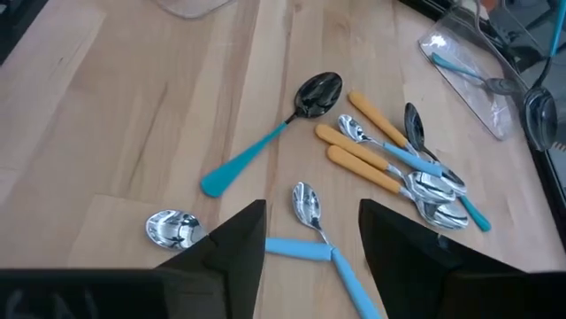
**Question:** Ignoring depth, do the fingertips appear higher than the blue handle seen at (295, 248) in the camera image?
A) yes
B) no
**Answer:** A)

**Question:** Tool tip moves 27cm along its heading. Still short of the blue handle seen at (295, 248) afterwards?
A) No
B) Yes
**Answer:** A)

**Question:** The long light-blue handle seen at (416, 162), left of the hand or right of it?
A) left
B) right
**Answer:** B)

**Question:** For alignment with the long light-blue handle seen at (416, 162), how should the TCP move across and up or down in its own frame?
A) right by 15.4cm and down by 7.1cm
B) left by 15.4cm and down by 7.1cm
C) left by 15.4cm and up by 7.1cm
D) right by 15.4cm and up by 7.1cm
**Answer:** A)

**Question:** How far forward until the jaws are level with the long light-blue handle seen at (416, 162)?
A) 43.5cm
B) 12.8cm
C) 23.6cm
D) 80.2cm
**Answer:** C)

